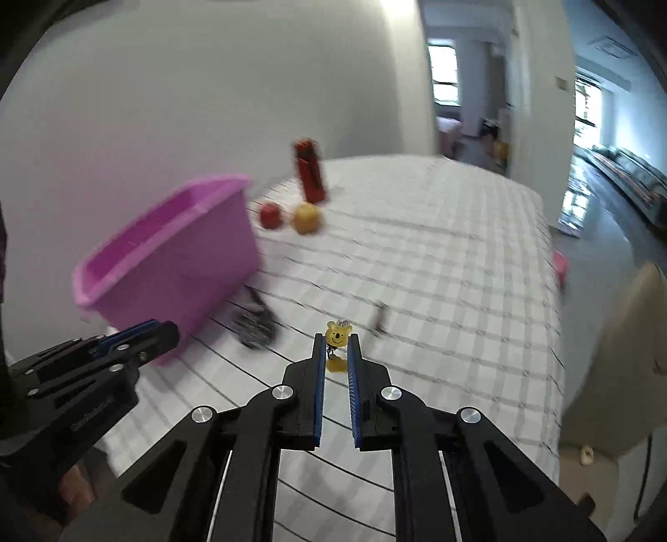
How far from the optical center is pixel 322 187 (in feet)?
2.23

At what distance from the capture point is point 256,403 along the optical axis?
0.07 meters

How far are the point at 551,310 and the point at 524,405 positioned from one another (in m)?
0.18

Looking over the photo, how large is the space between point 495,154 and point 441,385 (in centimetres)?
411.8

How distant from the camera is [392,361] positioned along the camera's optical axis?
1.024ft

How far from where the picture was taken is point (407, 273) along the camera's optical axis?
432 millimetres

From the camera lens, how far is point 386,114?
59.63 inches

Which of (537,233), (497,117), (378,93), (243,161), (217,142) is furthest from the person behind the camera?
(497,117)

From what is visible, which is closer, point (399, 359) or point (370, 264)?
point (399, 359)

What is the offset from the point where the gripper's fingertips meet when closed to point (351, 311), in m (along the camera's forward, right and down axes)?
(0.257, 0.024, 0.005)

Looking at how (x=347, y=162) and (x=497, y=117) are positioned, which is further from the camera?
(x=497, y=117)

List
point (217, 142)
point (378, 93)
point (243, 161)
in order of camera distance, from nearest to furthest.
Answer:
point (217, 142), point (243, 161), point (378, 93)

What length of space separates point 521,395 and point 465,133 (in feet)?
19.34

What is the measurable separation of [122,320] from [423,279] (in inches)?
18.74

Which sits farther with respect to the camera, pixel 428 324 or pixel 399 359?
pixel 428 324

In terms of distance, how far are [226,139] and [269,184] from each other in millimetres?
250

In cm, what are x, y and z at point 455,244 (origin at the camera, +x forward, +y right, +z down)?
(47.1, 24.2, -8.0)

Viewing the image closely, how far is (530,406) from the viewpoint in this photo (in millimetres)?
217

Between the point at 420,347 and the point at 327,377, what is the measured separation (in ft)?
0.42

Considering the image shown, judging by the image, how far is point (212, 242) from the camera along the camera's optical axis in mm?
377

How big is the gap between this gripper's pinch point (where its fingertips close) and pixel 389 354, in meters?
0.21

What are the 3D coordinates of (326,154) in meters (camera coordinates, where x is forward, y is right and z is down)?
(1.093, -0.039, -0.608)

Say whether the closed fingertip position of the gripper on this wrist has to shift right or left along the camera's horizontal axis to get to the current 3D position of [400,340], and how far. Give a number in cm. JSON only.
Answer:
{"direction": "right", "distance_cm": 8.8}

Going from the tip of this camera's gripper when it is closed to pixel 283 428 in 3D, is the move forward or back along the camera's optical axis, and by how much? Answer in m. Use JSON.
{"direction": "back", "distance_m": 0.063}

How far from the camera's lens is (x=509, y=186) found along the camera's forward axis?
2.162ft

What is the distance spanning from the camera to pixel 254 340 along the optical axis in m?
0.35

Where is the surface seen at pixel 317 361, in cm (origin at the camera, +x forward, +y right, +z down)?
(9.8, -0.7, 3.1)
